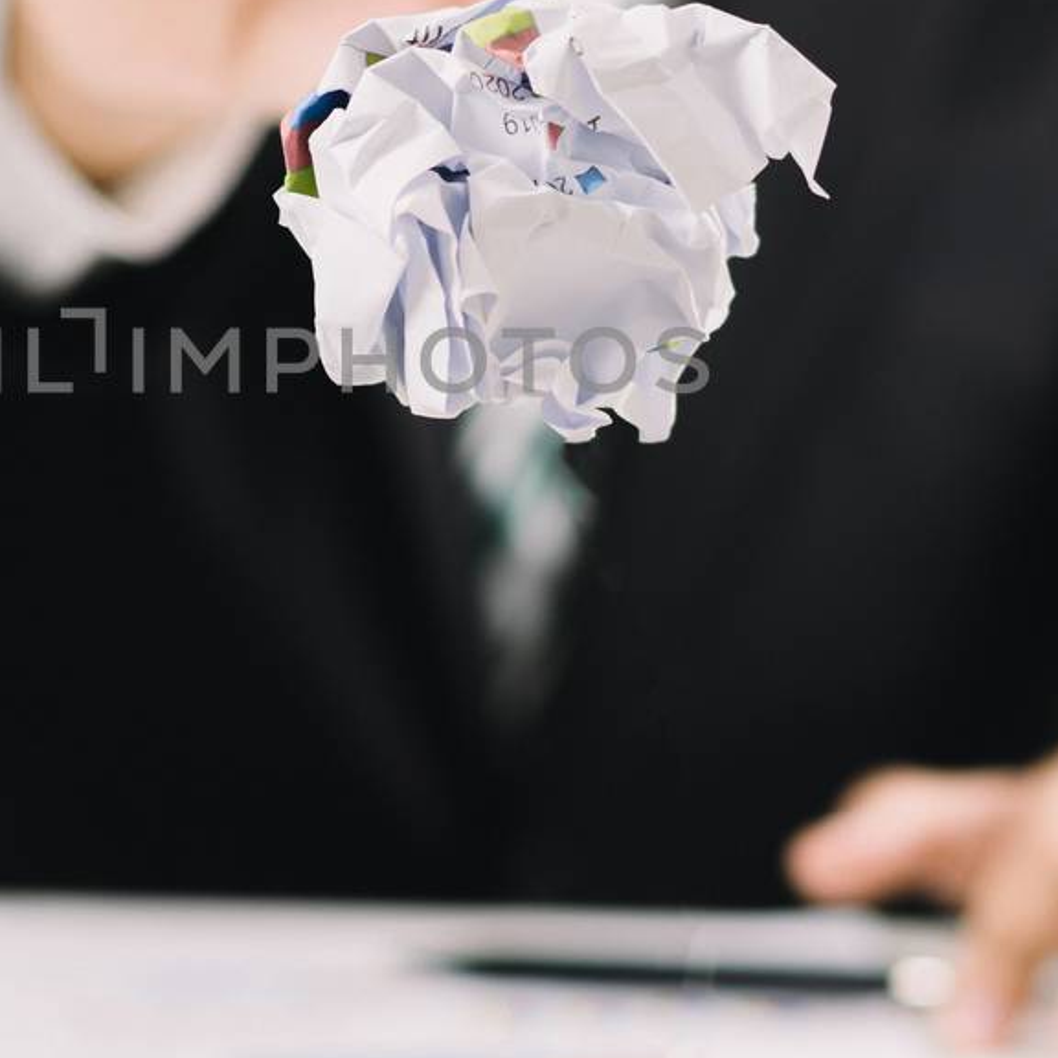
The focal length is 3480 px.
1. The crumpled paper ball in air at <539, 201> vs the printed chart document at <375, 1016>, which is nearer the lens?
crumpled paper ball in air
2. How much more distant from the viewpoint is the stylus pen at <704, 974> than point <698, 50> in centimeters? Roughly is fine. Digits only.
44
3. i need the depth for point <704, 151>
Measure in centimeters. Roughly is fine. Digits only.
55
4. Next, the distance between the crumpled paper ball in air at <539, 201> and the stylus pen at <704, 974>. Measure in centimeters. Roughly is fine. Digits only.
50
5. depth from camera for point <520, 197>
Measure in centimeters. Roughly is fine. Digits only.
55
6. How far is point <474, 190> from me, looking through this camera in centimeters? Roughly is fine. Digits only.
55
